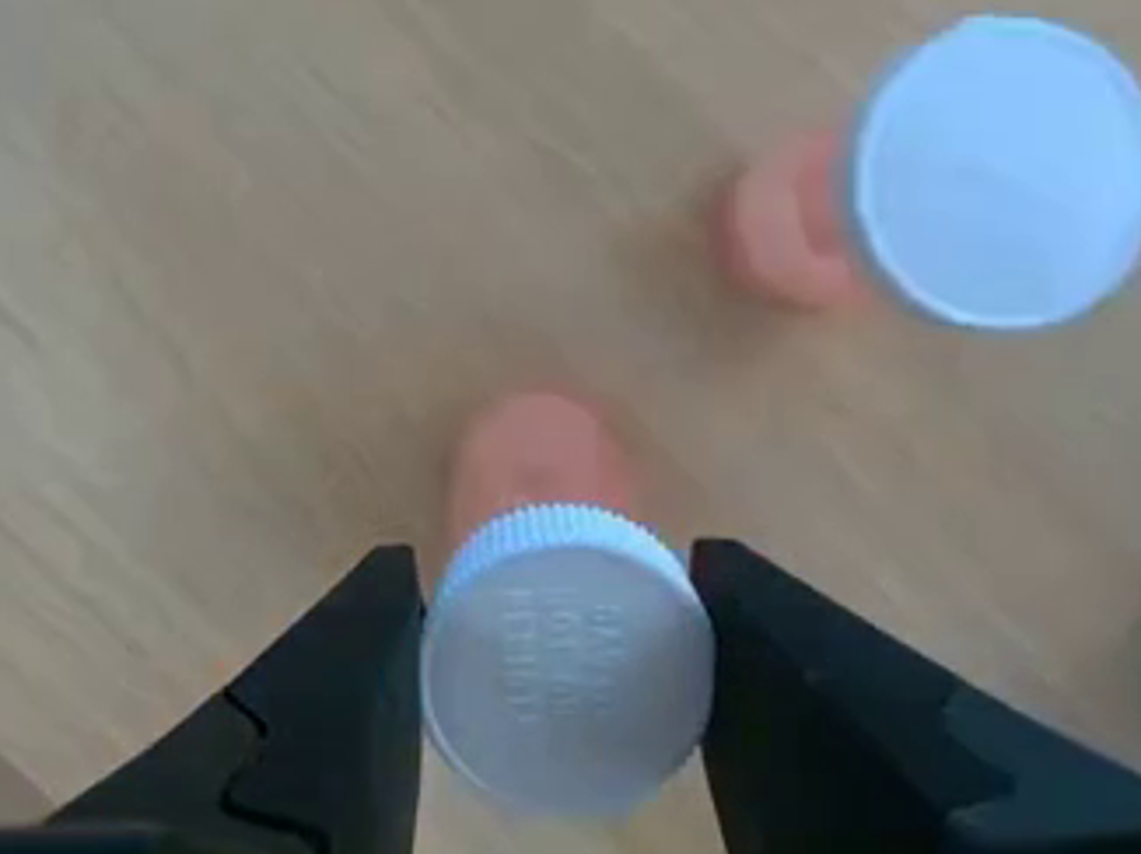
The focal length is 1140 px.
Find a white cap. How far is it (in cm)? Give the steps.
Pixel: (568, 635)
Endpoints: (567, 505), (567, 813)
Apparent size = 813 - 505 = 308 px
Actual size: about 2.5 cm
Distance = focal length * actual size / apparent size = 1140 * 2.5 / 308 = 9.3 cm
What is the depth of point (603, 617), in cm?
9.0
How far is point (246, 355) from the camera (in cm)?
15.6
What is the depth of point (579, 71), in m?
0.152
